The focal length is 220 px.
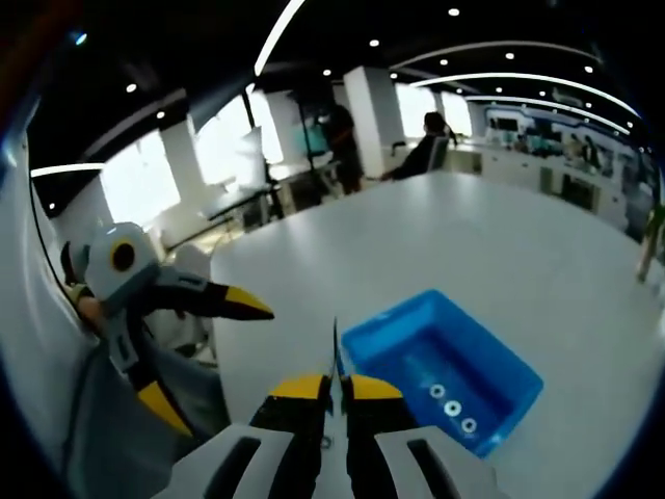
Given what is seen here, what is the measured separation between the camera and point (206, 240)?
330.9 centimetres

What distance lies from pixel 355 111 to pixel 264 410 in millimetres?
4649

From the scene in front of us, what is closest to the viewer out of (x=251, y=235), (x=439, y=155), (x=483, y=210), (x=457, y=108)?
(x=483, y=210)

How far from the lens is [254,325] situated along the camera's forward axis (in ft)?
1.064

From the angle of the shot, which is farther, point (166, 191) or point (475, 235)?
point (166, 191)

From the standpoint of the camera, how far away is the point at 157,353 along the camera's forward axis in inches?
7.13

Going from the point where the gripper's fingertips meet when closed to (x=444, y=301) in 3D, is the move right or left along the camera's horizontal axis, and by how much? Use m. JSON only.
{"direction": "right", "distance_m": 0.115}

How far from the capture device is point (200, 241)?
132.39 inches

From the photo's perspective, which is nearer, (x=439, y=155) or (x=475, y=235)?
(x=475, y=235)

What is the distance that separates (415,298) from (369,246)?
24.3 cm

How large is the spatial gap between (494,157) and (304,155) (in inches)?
85.09

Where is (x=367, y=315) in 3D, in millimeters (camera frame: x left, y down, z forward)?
(-45, 69, 302)

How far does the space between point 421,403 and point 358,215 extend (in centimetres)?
53.8

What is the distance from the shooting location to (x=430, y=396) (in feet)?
0.587

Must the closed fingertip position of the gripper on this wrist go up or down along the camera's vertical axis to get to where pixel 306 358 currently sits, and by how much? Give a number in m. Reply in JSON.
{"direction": "down", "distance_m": 0.053}

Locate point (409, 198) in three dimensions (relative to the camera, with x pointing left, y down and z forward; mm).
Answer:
(-256, -234, 702)

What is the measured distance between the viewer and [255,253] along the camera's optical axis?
560 mm

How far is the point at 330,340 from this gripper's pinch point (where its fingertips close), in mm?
154

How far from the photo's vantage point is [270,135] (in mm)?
3440

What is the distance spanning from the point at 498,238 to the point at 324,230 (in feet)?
1.445

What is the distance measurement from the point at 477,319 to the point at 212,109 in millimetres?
1073

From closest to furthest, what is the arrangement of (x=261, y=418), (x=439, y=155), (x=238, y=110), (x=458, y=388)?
(x=261, y=418)
(x=458, y=388)
(x=439, y=155)
(x=238, y=110)

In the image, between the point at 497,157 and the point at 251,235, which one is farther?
the point at 497,157

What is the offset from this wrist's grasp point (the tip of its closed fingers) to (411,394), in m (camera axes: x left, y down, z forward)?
(-0.074, 0.068, 0.061)

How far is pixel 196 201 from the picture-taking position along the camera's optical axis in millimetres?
3337

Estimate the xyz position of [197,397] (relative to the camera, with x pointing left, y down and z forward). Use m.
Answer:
(0.176, 0.168, 0.205)

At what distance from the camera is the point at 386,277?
36.7 centimetres
